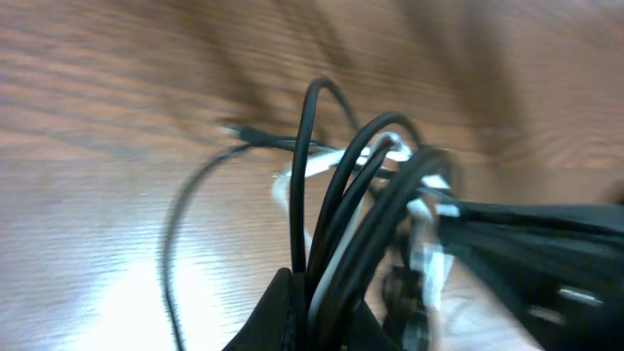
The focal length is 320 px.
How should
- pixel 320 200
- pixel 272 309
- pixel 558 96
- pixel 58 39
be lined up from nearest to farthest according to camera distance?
1. pixel 272 309
2. pixel 58 39
3. pixel 320 200
4. pixel 558 96

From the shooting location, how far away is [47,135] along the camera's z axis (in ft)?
0.654

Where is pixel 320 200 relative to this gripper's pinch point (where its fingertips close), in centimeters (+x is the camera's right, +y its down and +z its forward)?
(0.6, -1.1, 20.1)

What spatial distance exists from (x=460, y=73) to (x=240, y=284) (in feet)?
1.072

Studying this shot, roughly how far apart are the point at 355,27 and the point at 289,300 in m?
0.278

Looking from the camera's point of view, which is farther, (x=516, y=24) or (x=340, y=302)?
(x=516, y=24)

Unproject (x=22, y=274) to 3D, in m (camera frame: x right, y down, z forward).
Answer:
(-0.188, 0.063, 0.202)

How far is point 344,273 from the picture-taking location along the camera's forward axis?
0.083m

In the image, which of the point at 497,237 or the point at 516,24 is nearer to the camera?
the point at 497,237

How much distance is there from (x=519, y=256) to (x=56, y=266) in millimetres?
275

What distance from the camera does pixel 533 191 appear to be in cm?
45.9

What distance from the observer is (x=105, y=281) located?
224mm

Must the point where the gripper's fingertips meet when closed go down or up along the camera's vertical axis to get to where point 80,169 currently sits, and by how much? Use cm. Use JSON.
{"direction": "up", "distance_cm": 3.8}

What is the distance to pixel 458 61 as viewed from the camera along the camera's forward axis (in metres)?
0.359

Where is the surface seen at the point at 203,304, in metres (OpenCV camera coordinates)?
(-0.091, 0.105, 0.258)

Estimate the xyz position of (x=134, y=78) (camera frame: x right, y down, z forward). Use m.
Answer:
(-0.125, -0.067, 0.218)

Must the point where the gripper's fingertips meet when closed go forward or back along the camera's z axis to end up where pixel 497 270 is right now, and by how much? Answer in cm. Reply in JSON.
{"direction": "forward", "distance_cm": 5.9}

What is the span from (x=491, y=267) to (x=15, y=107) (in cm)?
28.6

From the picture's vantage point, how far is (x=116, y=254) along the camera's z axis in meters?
0.225

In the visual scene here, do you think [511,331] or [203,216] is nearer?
[203,216]

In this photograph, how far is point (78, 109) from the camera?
205 millimetres

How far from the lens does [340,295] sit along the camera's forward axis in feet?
0.250

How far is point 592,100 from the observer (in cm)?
50.7

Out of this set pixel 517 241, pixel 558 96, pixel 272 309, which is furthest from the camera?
pixel 558 96

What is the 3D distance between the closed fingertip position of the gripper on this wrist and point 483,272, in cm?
10.9

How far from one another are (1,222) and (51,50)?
0.366ft

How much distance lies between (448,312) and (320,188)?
0.840ft
